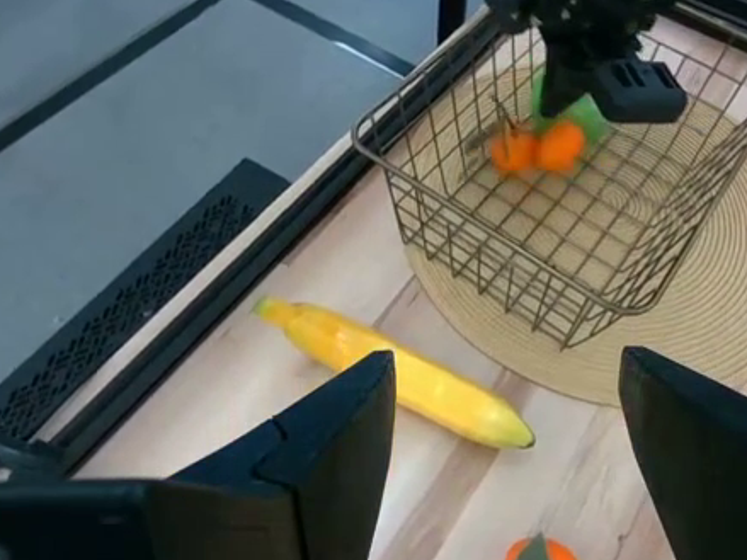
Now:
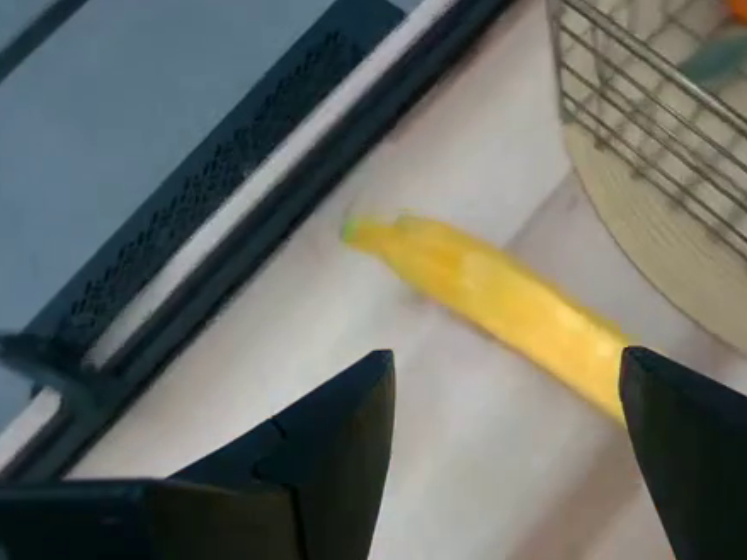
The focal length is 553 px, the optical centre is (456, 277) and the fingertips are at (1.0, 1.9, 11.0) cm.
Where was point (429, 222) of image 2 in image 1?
[317, 307]
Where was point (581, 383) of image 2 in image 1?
[433, 411]
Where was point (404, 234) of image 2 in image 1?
[299, 311]
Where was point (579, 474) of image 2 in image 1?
[435, 478]
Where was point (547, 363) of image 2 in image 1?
[406, 400]
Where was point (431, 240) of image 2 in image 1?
[318, 315]
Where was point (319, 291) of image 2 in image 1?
[232, 371]
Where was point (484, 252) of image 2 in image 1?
[354, 324]
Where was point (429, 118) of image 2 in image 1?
[312, 248]
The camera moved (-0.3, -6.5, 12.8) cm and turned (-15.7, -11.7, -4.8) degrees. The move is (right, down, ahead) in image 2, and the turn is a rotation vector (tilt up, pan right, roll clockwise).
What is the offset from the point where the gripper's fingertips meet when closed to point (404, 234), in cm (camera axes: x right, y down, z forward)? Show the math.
Same point in image 1: (299, 311)
Lens distortion: small
With the camera's turn undone = (299, 311) rotated by (15.7, 11.7, 4.8) degrees = (418, 150)
Shift in y = 150 - 234 = -84 px
Pixels from centre = 150 - 277 = -127 px
Depth = (focal length * move down - pixels from centre * move ahead) / shift = (553 * (-6.5) - (-127) * 12.8) / (-84) = (-3594.5 - (-1625.6)) / (-84) = -1968.9 / (-84) = 23.4 cm
Right of the camera = (x - centre x) * depth / focal length = (404 - 456) * 23.4 / 553 = -2.2 cm
Down from the camera = (y - centre y) * depth / focal length = (234 - 277) * 23.4 / 553 = -1.8 cm
Offset = (right, down, depth) - fingertips = (-2.2, -1.8, 23.4) - (1.0, 1.9, 11.0) = (-3.2, -3.7, 12.4) cm
Is that point where the fingertips would close? no
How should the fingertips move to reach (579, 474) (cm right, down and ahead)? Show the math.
Same point in image 1: (435, 478)
Lens distortion: small
With the camera's turn undone = (435, 478) rotated by (15.7, 11.7, 4.8) degrees = (537, 322)
Shift in y = 322 - 474 = -152 px
Pixels from centre = 322 - 277 = 45 px
Depth = (focal length * move down - pixels from centre * move ahead) / shift = (553 * (-6.5) - 45 * 12.8) / (-152) = (-3594.5 - 576) / (-152) = -4170.5 / (-152) = 27.4 cm
Right of the camera = (x - centre x) * depth / focal length = (579 - 456) * 27.4 / 553 = 6.1 cm
Down from the camera = (y - centre y) * depth / focal length = (474 - 277) * 27.4 / 553 = 9.8 cm
Offset = (right, down, depth) - fingertips = (6.1, 9.8, 27.4) - (1.0, 1.9, 11.0) = (5.1, 7.9, 16.4) cm
Is that point where the fingertips would close? no
